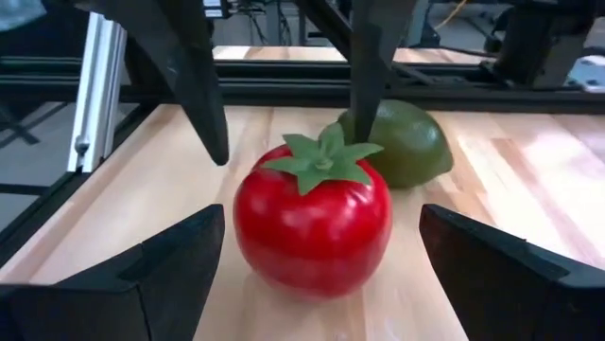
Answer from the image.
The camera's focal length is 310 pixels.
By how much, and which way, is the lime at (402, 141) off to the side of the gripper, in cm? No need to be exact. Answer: right: 5
